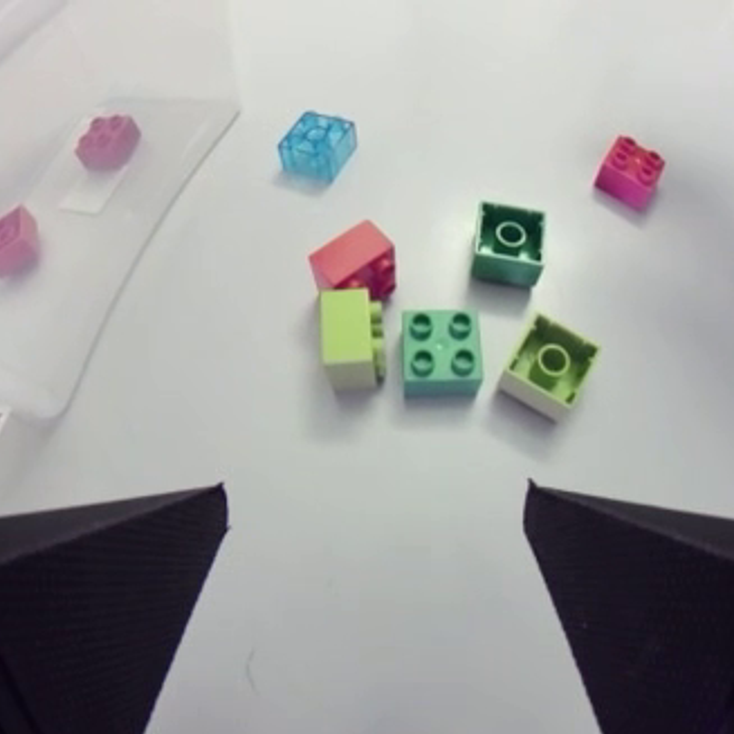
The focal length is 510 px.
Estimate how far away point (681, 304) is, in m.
0.23
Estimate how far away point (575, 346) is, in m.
0.20
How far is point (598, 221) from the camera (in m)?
0.25
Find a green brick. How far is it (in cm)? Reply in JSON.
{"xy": [443, 362], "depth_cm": 20.0}
